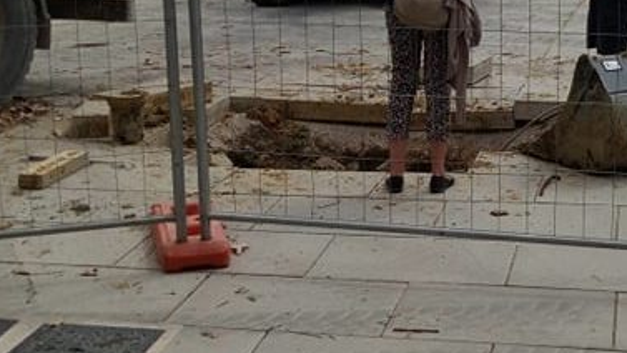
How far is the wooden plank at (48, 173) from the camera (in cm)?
654.3
